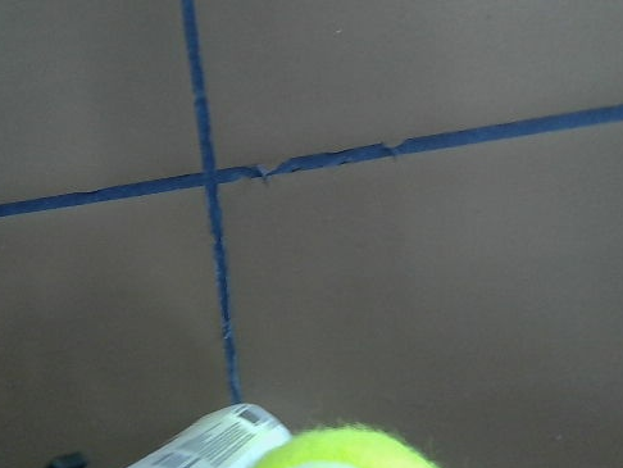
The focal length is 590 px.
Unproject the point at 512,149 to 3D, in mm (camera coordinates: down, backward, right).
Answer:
(-54, -382, 128)

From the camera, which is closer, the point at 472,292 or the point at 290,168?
the point at 472,292

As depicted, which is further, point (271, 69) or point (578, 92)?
point (271, 69)

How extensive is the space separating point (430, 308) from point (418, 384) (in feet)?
0.17

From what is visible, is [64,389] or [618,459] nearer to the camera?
[618,459]

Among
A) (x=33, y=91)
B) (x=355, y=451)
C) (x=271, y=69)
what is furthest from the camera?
(x=33, y=91)

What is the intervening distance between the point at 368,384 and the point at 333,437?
0.25m

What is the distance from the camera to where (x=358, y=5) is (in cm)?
40.7

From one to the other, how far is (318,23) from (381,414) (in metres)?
0.27

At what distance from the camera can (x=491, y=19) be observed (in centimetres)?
38.8

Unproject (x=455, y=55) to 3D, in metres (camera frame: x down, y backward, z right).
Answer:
(-0.116, -0.392, 0.094)

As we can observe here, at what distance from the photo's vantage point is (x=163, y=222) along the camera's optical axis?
43.2 centimetres

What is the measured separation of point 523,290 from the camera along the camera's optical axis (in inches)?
14.90

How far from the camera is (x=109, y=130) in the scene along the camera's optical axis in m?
0.44

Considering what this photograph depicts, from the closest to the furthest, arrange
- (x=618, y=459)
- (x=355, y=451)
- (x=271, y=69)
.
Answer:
(x=355, y=451)
(x=618, y=459)
(x=271, y=69)

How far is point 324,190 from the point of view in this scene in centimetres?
40.7

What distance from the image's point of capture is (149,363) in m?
0.43

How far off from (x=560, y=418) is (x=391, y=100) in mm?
230

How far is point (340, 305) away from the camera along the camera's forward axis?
1.321 feet

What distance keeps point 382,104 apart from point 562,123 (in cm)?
11.3

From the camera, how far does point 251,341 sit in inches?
16.33

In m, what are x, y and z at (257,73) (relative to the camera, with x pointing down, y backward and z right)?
(-0.114, -0.421, -0.039)

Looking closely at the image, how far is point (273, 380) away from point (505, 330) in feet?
0.52
